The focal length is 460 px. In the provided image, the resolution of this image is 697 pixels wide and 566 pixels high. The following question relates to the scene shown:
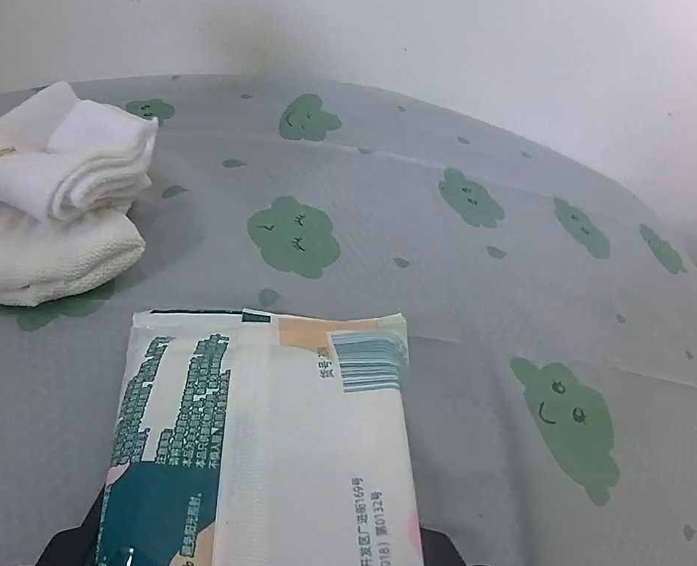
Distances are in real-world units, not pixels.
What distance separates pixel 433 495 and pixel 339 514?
2.08 inches

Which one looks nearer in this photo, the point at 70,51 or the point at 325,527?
the point at 325,527

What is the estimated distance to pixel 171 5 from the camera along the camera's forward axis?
1.083 ft

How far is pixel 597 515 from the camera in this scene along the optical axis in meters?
0.13

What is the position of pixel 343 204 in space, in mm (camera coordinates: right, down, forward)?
(-2, -43, 248)

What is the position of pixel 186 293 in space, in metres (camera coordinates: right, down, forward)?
(-0.064, 0.003, 0.173)

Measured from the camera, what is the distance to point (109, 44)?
13.58 inches

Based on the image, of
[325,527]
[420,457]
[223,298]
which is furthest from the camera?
[223,298]

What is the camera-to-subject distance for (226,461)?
9.2 cm

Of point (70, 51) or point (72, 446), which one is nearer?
point (72, 446)

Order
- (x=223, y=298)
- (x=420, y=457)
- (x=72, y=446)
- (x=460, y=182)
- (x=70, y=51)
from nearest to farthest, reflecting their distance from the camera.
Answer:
(x=72, y=446) → (x=420, y=457) → (x=223, y=298) → (x=460, y=182) → (x=70, y=51)

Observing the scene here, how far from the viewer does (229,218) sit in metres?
0.22

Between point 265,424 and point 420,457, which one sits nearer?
point 265,424

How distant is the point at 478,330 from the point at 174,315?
4.89 inches

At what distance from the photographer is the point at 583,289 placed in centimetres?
24.1

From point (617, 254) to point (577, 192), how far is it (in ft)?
0.27

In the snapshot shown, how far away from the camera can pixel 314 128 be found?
0.32 metres

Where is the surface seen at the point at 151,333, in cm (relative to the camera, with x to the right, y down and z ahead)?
(-5.7, 1.4, 12.6)

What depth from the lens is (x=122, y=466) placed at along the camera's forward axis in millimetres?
86

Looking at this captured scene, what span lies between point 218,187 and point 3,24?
13.42 inches

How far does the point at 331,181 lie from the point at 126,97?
0.21 metres

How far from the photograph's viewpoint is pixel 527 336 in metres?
0.20

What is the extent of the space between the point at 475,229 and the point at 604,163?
0.27 meters
